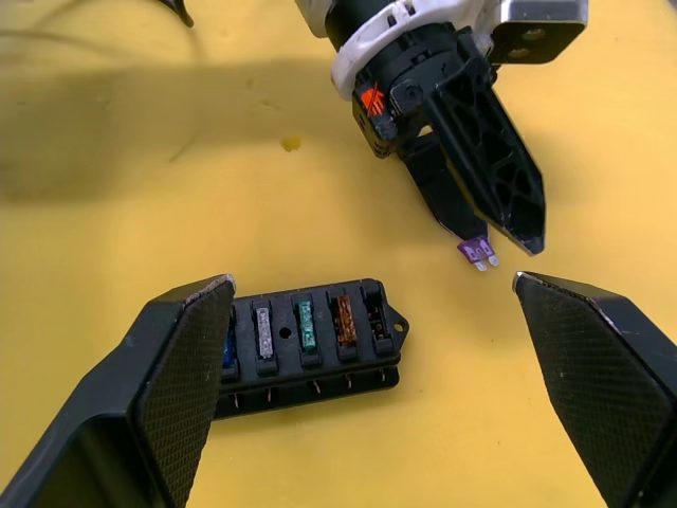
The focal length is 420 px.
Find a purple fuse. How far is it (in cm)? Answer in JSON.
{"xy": [476, 249], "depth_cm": 21.7}
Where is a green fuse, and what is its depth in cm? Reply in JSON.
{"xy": [309, 344], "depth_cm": 15.9}
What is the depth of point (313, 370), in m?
0.160
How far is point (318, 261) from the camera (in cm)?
21.0
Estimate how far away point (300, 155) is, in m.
0.238
